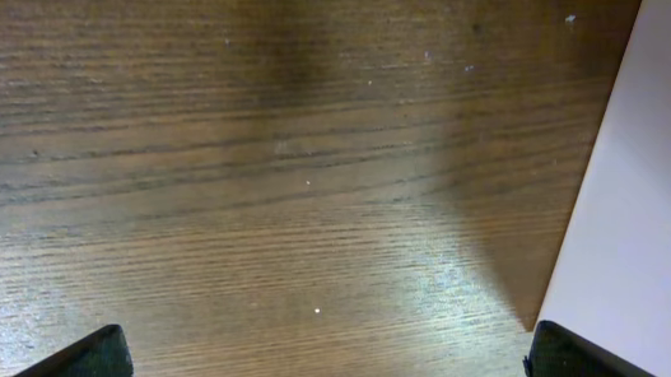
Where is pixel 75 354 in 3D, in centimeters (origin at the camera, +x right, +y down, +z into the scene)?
(-4.9, 3.1, 7.6)

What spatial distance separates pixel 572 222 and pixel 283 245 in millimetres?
116

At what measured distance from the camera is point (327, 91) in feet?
0.414

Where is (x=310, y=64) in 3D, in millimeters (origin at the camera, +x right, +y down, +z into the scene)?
(-7, -36, 122)

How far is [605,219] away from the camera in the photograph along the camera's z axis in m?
0.149

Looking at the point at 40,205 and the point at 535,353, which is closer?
the point at 535,353

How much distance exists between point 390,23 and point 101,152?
9.2 centimetres

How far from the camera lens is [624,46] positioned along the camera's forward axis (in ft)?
0.465

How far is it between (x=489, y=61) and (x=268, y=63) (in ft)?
0.231

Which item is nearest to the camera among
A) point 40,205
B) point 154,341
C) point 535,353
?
point 535,353

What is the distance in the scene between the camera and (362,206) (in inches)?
5.69

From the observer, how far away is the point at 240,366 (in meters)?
0.161

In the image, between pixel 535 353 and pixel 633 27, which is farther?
pixel 633 27

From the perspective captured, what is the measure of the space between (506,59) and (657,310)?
9.3 cm

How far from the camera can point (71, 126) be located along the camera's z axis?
11.5 cm

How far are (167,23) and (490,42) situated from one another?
9.6cm

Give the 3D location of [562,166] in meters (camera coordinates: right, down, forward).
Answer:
(0.086, -0.008, 0.156)

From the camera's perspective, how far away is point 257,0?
113 mm

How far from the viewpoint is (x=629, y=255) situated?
0.455ft

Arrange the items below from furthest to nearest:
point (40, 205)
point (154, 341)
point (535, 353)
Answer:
point (154, 341) > point (40, 205) > point (535, 353)

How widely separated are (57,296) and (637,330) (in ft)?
0.631

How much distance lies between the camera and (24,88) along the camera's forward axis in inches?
4.28

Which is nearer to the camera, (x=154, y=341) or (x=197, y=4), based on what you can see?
(x=197, y=4)
